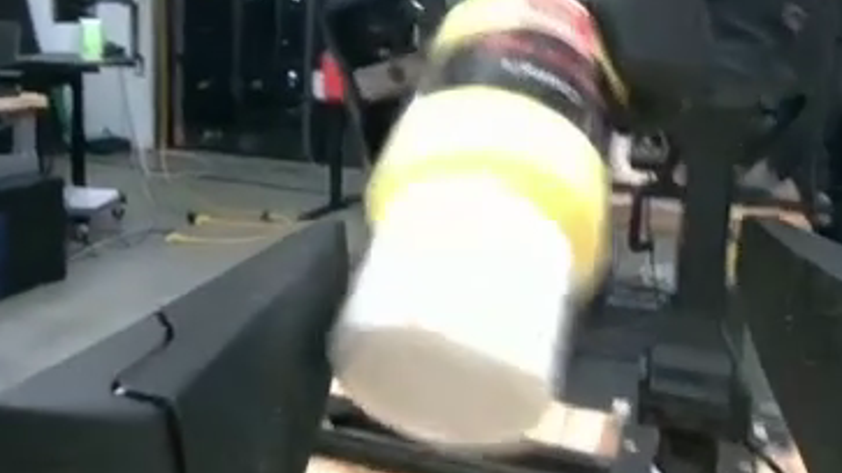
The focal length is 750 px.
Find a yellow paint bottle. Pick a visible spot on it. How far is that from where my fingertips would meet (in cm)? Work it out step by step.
Where the fingertips would meet: pixel (556, 257), depth ≈ 11.0 cm
Yellow paint bottle: pixel (490, 179), depth ≈ 9.5 cm
Forward = object depth − fingertip depth = 9.5 − 11.0 = -1.5 cm
Right of the fingertips ≈ -1.0 cm
Down from the fingertips ≈ -1.2 cm
Distance = √(forward² + right² + down²) = √((-1.5)² + (-1.0)² + (-1.2)²) = 2.2 cm
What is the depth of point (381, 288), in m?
0.086
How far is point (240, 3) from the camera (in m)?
5.952
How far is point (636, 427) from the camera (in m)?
0.739
